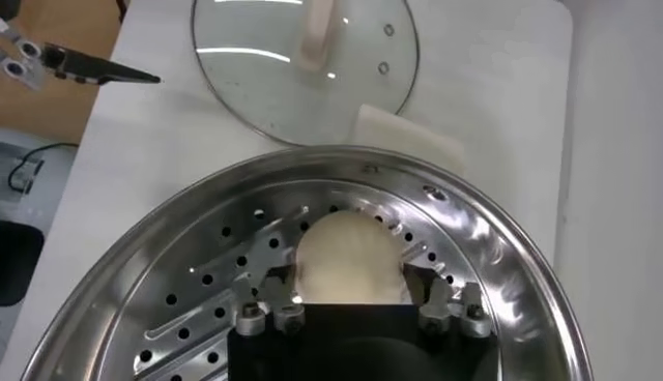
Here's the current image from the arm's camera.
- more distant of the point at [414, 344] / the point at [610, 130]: The point at [610, 130]
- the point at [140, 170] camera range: 36 cm
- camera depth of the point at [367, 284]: 22 cm
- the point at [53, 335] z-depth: 18 cm
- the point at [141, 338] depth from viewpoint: 23 cm
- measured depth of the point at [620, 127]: 42 cm
